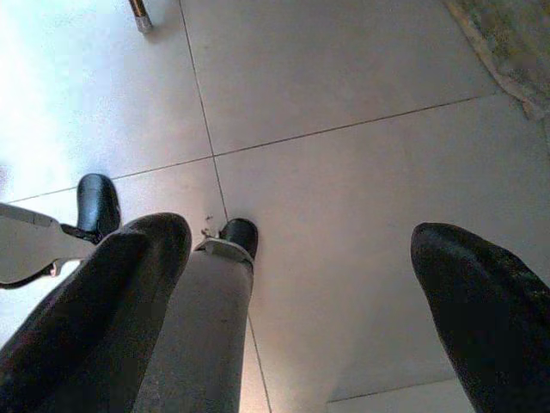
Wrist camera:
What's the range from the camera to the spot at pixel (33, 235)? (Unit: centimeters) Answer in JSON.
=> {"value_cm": 39.8}
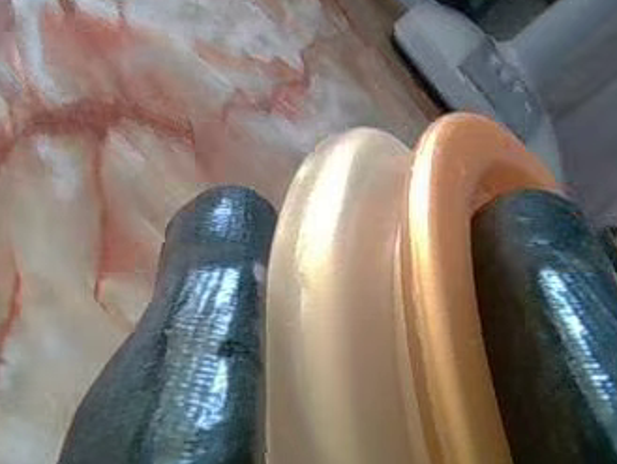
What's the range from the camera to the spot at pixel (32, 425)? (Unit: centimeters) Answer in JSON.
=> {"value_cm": 17.0}
